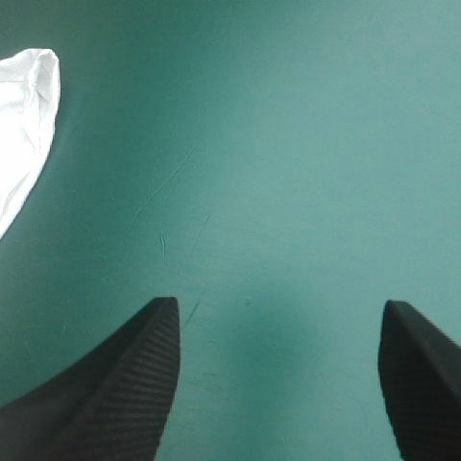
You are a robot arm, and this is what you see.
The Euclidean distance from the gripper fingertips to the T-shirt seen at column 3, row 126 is 12.5 inches.
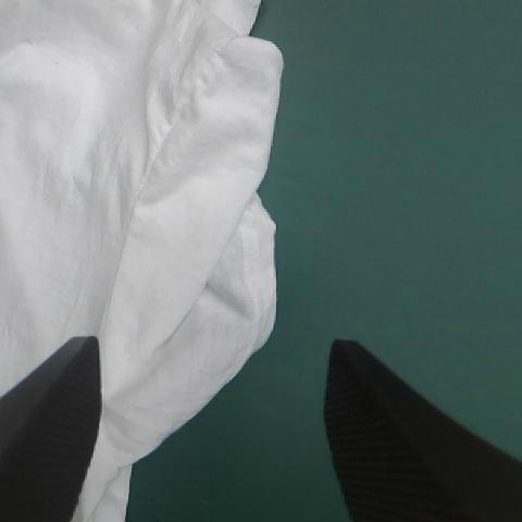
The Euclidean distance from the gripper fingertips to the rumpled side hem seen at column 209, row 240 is 5.2 inches.
